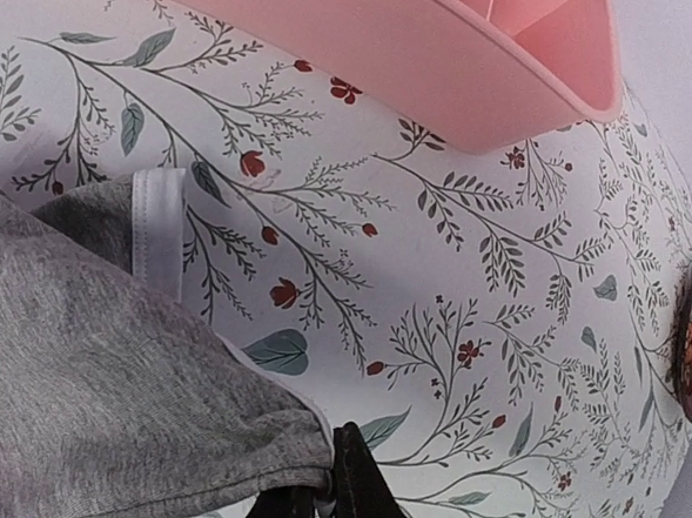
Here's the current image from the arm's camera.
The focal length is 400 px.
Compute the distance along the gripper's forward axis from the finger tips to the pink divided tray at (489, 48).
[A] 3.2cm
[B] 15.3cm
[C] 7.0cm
C
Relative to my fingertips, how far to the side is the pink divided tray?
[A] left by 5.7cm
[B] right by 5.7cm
B
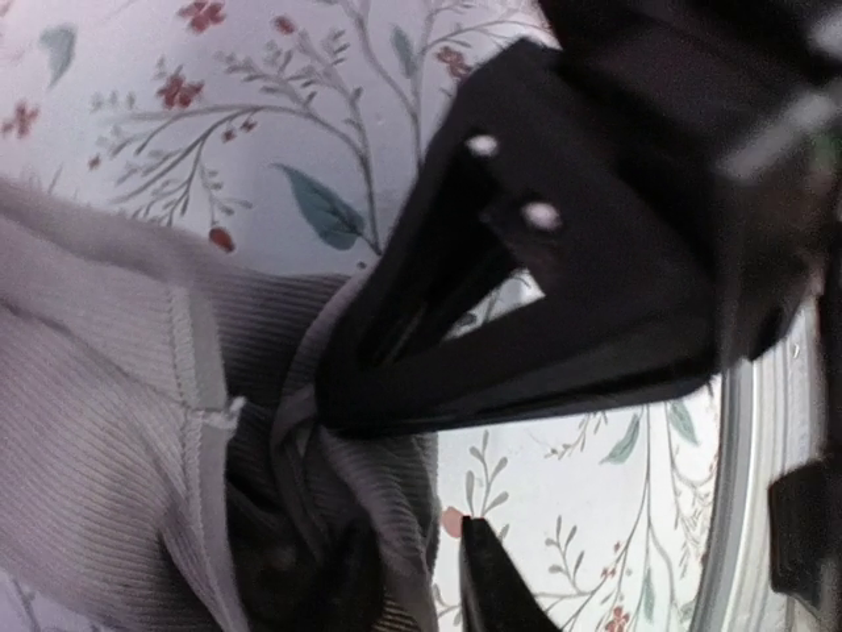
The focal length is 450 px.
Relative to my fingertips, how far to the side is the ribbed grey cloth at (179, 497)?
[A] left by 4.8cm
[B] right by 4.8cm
A
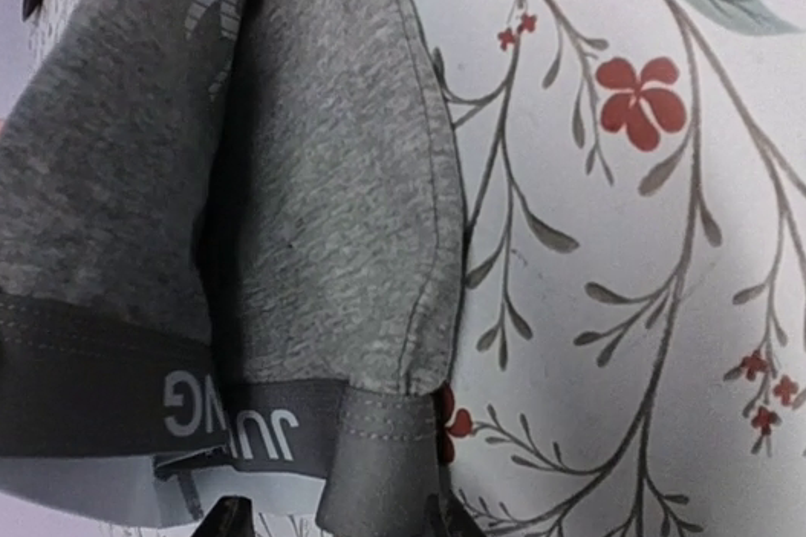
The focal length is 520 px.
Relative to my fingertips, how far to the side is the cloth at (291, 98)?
left by 1.2cm
